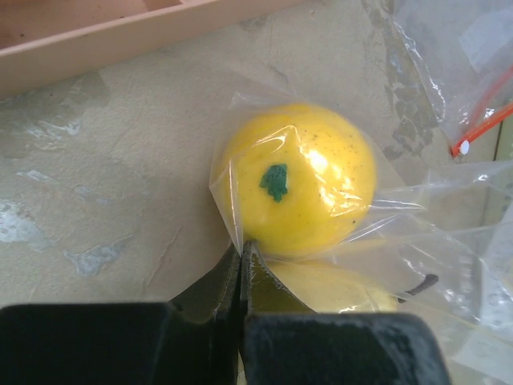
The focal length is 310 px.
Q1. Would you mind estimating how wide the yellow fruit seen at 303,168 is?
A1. 75 millimetres

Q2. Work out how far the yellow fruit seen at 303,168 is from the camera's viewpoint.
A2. 149 millimetres

